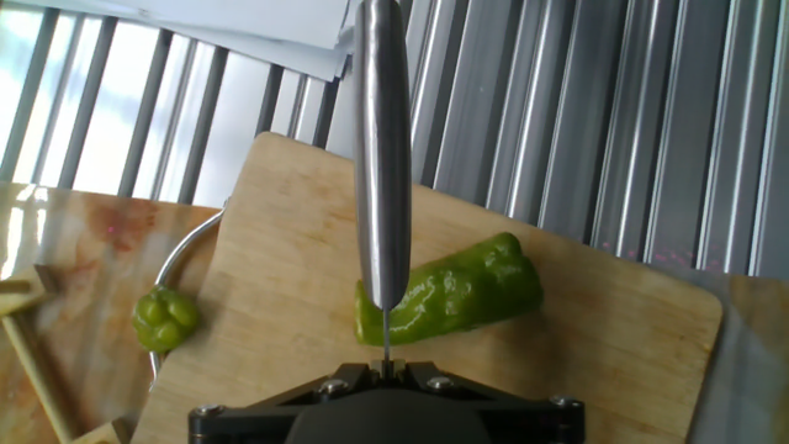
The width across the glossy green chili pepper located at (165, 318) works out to 37 mm.
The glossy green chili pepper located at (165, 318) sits 332 mm from the camera.
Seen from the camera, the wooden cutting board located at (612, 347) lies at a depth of 366 mm.
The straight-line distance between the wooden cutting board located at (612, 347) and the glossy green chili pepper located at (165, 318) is 281 mm.
